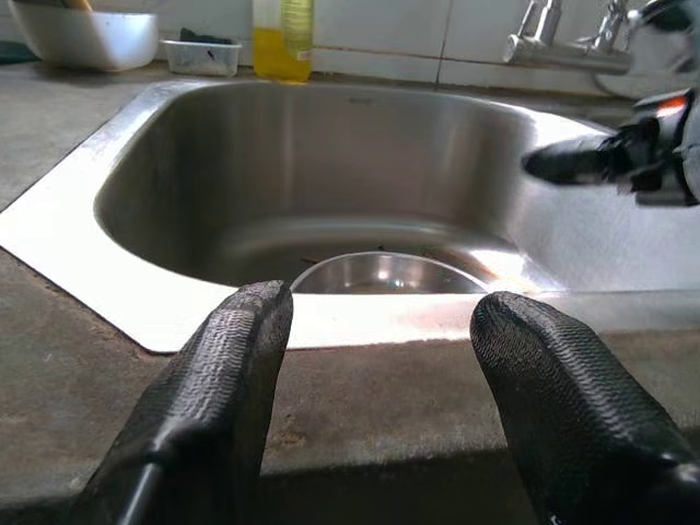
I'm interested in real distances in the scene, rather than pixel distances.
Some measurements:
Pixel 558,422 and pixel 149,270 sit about 0.130 m from each other.
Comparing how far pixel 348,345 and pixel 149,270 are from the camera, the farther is pixel 149,270.
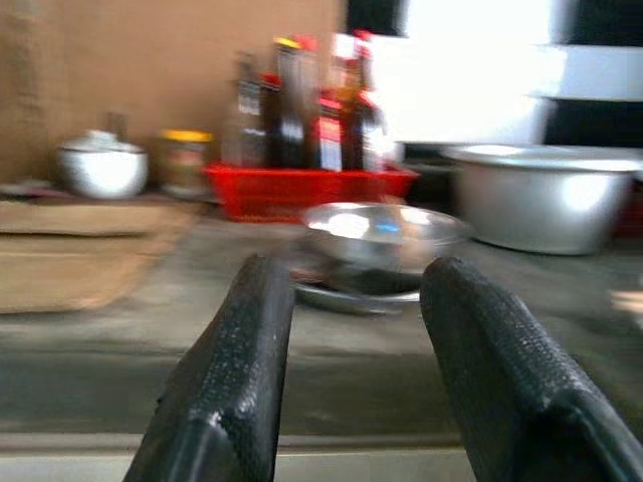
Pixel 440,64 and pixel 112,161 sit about 0.613 m from each other.
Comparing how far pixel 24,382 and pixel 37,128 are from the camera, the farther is pixel 37,128.
